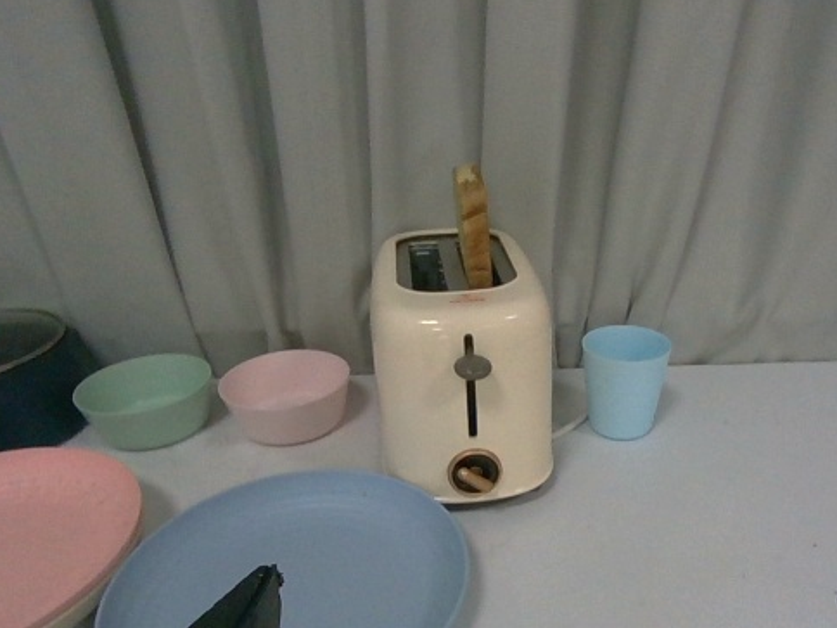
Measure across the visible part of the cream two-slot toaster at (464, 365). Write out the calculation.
Physical size ≈ 12.4 cm
Edge pixels: (376, 369), (551, 362)
Size in the image = √((551 - 376)² + (369 - 362)²) = 175 px
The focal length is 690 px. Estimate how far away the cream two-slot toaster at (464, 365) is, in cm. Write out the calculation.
Depth = focal length × physical size / size in the image = 690 × 12.4 / 175 = 48.9 cm
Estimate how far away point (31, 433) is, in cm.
59.9
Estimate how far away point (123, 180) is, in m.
0.591
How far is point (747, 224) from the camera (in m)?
0.642
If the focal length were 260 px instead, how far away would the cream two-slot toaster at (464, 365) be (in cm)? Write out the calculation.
Depth = focal length × physical size / size in the image = 260 × 12.4 / 175 = 18.4 cm
